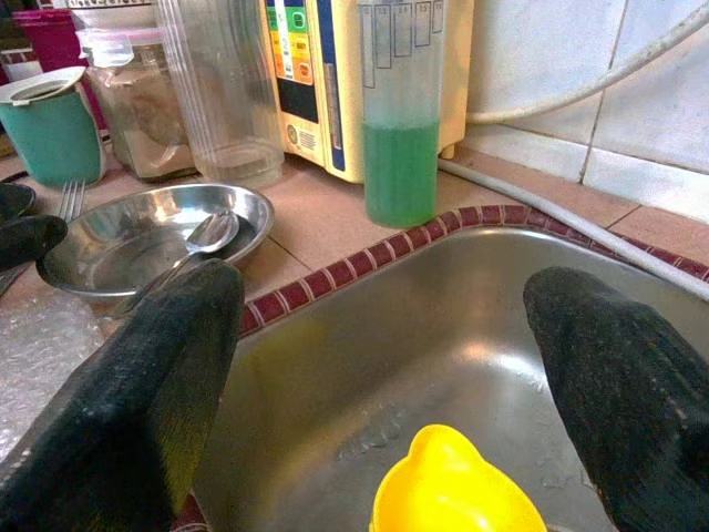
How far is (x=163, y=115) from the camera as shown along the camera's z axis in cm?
43.4

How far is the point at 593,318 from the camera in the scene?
0.075m

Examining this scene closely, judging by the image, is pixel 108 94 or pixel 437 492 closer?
pixel 437 492

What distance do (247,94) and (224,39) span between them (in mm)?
49

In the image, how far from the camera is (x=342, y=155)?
38.4cm

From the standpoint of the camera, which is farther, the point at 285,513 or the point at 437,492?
the point at 285,513

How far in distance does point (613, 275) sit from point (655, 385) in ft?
0.981

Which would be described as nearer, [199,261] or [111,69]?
[199,261]

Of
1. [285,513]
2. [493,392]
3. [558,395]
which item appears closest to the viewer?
[558,395]

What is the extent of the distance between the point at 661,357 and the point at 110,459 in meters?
0.075

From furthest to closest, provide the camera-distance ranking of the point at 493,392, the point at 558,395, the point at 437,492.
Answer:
1. the point at 493,392
2. the point at 437,492
3. the point at 558,395

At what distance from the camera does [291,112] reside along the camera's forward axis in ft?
1.393

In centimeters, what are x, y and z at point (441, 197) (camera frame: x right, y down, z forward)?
(7.9, -5.7, 40.1)

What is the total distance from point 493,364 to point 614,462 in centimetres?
35.7

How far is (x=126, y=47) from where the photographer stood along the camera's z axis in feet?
1.325

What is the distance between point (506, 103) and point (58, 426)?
0.462m

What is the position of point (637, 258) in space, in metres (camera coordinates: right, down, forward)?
(0.196, -0.002, 0.306)

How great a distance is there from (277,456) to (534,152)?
1.175ft

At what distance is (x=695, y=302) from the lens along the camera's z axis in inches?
11.11

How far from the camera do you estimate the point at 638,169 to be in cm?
36.3

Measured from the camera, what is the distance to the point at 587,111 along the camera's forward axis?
38.0cm

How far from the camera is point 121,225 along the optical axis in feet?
1.199

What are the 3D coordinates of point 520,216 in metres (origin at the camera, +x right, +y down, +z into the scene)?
(0.139, -0.037, 0.371)
